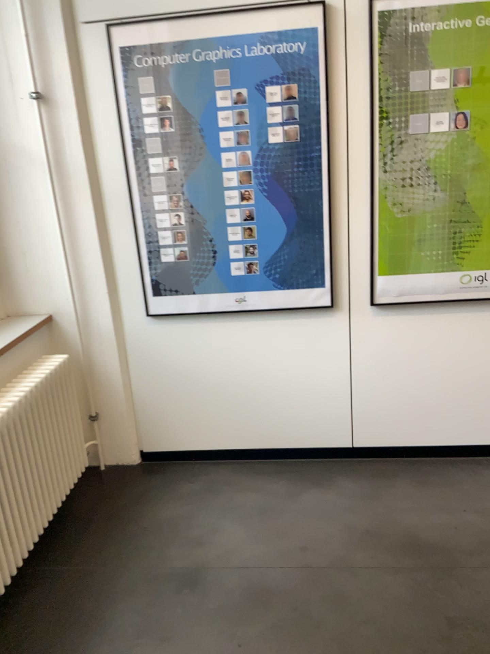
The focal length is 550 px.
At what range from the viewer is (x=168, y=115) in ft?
7.87

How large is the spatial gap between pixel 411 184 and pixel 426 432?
1.24 meters

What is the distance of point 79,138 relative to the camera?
2461 mm

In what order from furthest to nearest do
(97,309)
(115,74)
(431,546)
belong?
(97,309) → (115,74) → (431,546)

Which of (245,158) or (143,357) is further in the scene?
(143,357)

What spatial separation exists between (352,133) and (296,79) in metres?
0.33

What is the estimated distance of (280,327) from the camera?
2.68 m

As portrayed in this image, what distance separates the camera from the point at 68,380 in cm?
257

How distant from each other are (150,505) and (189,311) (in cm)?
94

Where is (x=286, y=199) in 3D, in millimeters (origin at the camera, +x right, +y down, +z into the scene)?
(189, -544, 2471)

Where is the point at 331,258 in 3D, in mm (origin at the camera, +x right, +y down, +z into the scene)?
(408, -287, 2543)

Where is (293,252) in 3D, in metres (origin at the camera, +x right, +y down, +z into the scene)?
(0.23, -0.31, 2.55)

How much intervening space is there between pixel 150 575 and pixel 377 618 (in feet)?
2.89

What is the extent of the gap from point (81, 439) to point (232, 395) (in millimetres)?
783

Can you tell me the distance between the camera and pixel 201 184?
2.48m

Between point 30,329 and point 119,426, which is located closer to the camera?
point 30,329

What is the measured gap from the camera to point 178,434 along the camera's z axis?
2.91 metres

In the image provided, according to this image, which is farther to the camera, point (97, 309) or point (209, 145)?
point (97, 309)

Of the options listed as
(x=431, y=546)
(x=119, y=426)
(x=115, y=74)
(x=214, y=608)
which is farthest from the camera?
(x=119, y=426)

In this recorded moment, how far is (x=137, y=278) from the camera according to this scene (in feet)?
8.71

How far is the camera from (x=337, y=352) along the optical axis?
2.69m

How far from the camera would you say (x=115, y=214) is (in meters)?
2.57

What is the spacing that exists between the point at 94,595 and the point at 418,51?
2.51m
